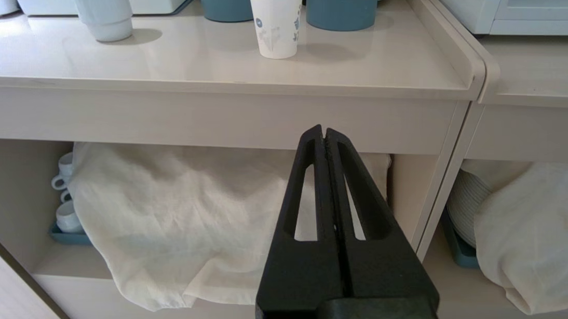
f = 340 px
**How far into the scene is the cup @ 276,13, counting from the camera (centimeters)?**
41.3 cm.

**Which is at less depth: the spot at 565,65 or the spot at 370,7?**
The spot at 565,65.

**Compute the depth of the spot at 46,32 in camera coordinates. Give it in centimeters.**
56.5 cm.

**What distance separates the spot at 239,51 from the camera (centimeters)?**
48.0 cm.

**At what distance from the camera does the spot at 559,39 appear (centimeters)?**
49.0 cm.

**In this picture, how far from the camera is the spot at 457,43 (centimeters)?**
40.9 cm.

